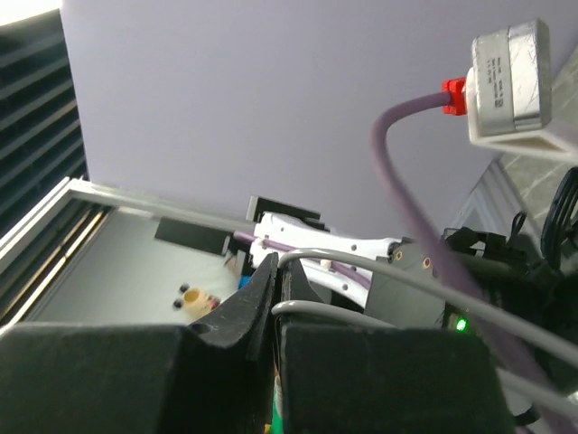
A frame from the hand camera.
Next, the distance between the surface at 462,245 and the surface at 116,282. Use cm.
251.2 centimetres

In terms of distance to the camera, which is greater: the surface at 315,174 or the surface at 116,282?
The surface at 116,282

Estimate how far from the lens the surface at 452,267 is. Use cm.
14.3 centimetres

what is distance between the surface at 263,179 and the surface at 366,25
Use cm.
37.6 centimetres

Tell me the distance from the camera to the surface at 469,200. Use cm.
77.8 centimetres

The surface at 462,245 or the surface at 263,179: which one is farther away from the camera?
The surface at 263,179

